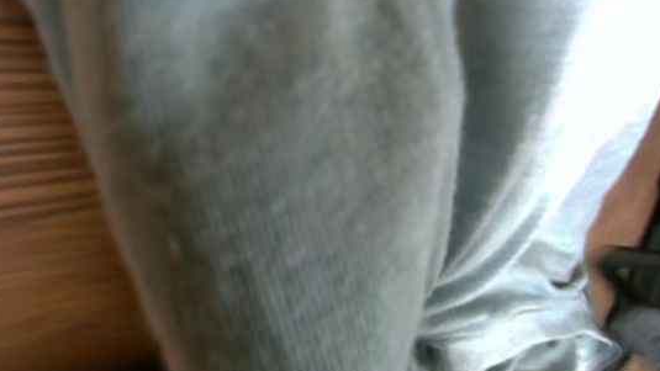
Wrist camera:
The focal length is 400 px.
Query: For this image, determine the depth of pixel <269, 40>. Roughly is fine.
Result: around 7 cm
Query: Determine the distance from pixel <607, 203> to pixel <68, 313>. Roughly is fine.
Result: around 29 cm
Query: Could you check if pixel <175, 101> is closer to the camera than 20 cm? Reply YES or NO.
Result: YES
